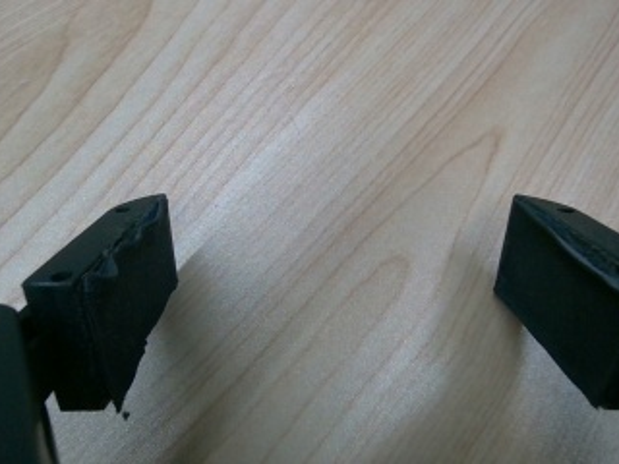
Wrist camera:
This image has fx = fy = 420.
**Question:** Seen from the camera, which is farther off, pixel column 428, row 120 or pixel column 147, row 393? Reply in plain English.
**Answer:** In this photo, of pixel column 428, row 120 and pixel column 147, row 393, the more distant one is pixel column 428, row 120.

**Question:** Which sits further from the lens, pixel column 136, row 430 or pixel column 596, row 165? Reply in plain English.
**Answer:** As for pixel column 596, row 165 and pixel column 136, row 430, the farther away is pixel column 596, row 165.

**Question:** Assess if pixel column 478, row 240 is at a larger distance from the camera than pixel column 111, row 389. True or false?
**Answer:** true

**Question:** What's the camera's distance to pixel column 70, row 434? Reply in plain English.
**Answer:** Pixel column 70, row 434 appears at a camera distance of 3.4 in.

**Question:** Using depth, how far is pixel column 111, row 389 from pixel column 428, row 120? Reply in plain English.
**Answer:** The distance separating pixel column 111, row 389 and pixel column 428, row 120 is roughly 4.0 in.

